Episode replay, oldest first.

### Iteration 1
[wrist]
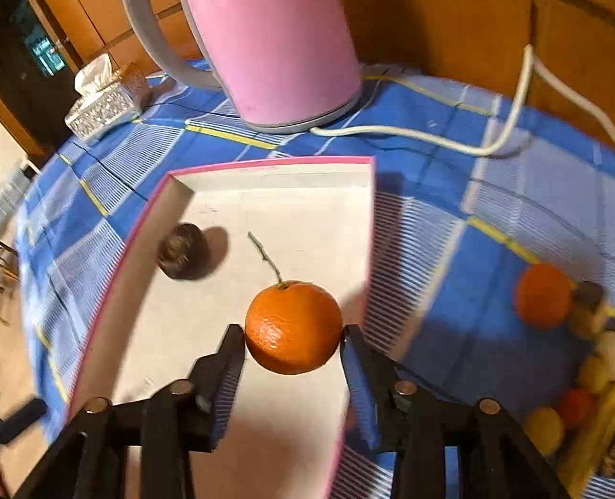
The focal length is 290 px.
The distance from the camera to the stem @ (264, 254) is 20 cm.

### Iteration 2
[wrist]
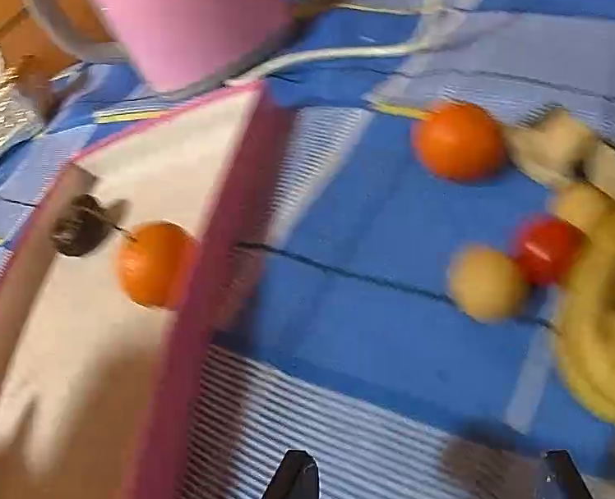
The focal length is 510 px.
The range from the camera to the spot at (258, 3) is 38 cm.
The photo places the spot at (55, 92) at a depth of 71 cm.
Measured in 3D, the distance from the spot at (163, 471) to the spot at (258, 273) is 10 cm.

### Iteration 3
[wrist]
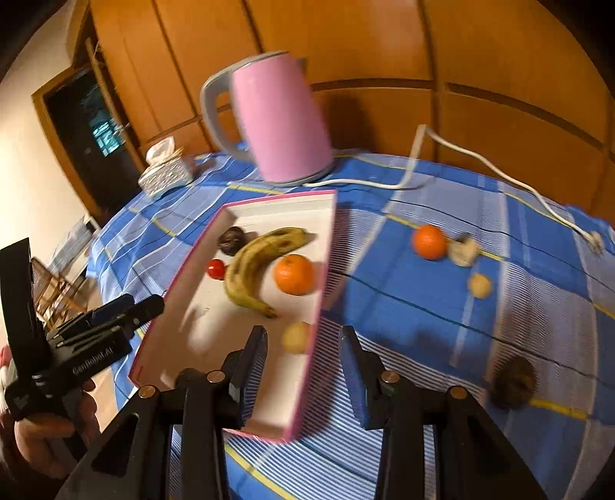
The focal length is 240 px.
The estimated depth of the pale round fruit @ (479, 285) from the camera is 18 cm.

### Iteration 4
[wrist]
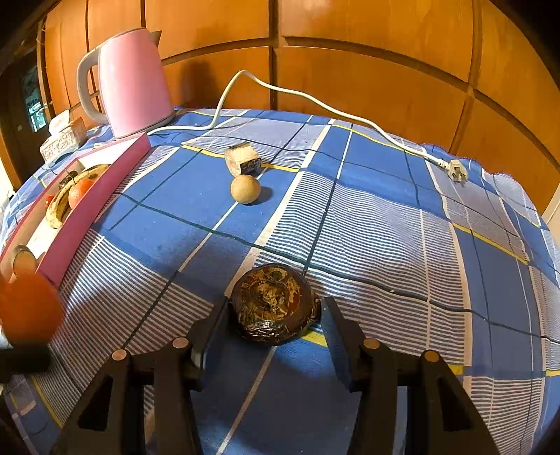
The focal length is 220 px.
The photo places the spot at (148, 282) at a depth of 13 cm.

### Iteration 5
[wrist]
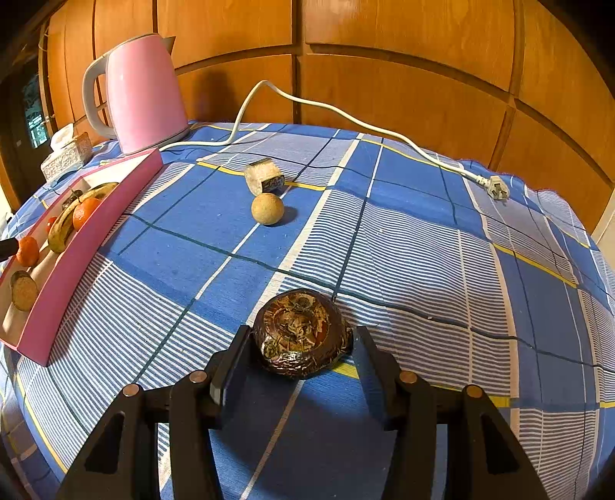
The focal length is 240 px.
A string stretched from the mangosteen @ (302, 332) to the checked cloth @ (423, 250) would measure 12 cm.
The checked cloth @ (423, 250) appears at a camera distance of 17 cm.

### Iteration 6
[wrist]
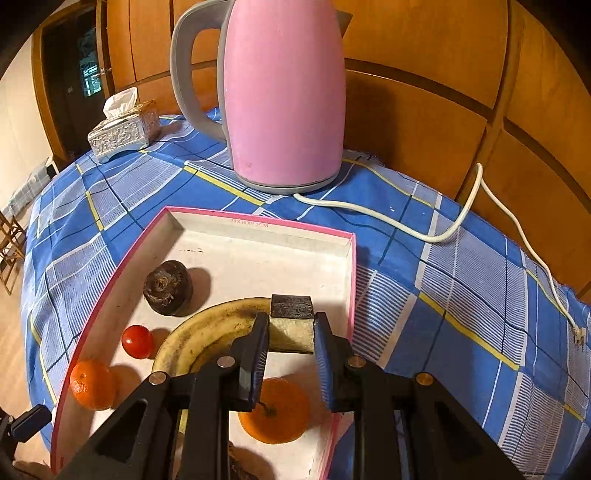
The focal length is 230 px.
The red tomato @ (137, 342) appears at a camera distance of 12 cm.
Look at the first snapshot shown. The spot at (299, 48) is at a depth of 20 cm.
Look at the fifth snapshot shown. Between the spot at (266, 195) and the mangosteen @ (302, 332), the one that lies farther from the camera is the spot at (266, 195).
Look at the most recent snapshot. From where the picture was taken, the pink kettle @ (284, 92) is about 17 cm away.
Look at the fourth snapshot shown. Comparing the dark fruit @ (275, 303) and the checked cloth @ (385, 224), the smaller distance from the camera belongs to the dark fruit.
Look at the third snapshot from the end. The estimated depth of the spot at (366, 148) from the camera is 26 cm.
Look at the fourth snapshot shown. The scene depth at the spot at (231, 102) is 40 cm.
